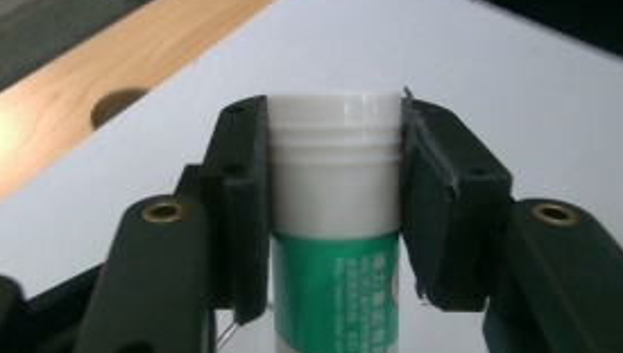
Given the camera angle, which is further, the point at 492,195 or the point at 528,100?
the point at 528,100

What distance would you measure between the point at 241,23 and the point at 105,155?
177mm

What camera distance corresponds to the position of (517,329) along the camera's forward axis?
0.073 m

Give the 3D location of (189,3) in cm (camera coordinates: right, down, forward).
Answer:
(-10.5, -14.8, 41.8)

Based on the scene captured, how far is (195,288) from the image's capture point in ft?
0.202

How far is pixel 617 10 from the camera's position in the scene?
639mm

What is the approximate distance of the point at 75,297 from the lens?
0.240ft

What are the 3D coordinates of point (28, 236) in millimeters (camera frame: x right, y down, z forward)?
(-147, 31, 249)

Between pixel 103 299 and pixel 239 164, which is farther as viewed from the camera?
pixel 239 164

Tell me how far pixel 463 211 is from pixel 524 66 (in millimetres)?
321

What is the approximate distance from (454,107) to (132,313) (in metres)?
0.300

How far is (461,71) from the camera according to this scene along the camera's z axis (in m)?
0.350

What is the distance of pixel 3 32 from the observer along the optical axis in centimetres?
135.3

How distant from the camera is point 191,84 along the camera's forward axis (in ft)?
1.062

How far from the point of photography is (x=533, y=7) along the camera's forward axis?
703mm

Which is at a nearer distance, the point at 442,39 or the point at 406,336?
the point at 406,336

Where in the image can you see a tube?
(338, 297)

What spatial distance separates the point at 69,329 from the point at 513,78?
1.124ft
